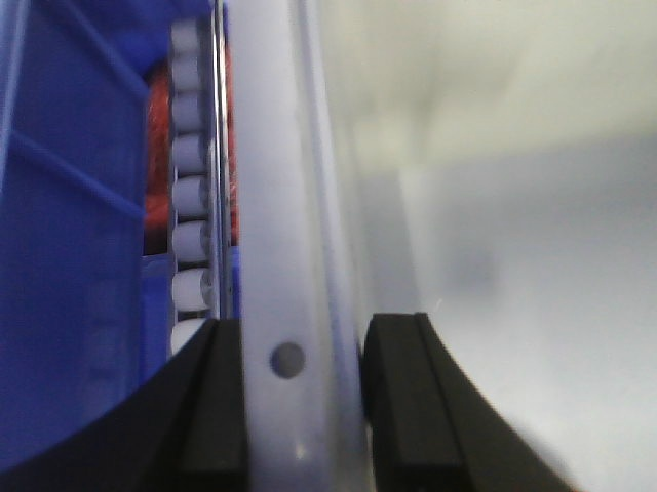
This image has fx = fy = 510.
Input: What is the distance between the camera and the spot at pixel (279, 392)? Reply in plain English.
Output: The spot at pixel (279, 392) sits 8.3 centimeters from the camera.
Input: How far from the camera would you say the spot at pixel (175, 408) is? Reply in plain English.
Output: The spot at pixel (175, 408) appears at a camera distance of 7.9 centimeters.
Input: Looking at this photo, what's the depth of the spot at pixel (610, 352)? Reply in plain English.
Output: Along the camera's viewing axis, the spot at pixel (610, 352) is 29.3 centimeters out.
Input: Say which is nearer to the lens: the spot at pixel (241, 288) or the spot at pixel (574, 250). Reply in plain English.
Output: Between the spot at pixel (241, 288) and the spot at pixel (574, 250), the one closer to the camera is the spot at pixel (241, 288).
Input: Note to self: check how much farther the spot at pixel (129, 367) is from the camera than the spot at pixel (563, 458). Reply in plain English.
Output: Compared with the spot at pixel (563, 458), the spot at pixel (129, 367) is farther from the lens by 4.3 centimeters.
